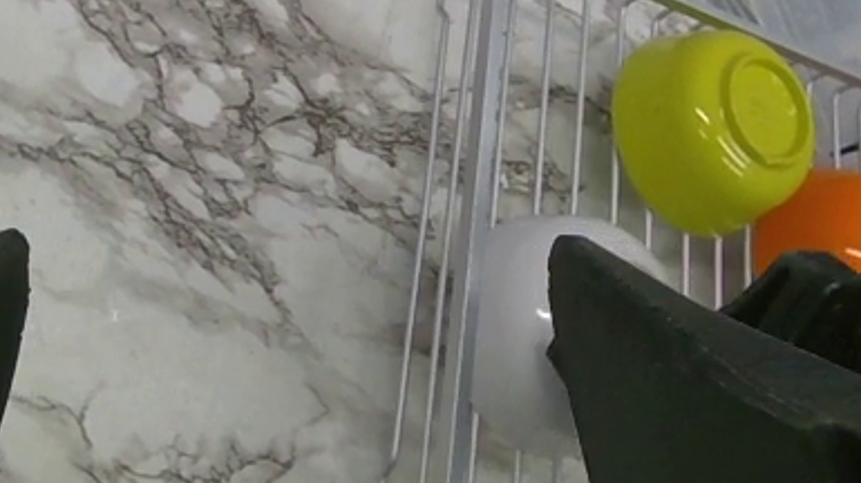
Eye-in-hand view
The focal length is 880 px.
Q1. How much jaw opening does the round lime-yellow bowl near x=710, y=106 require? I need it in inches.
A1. It's about 3.9 inches across.

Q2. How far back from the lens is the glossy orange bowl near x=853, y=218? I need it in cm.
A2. I'd estimate 45.0 centimeters.

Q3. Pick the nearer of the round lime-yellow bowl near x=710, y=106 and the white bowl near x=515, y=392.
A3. The white bowl is in front.

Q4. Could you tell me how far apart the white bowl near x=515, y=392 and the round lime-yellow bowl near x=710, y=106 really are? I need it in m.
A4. approx 0.189 meters

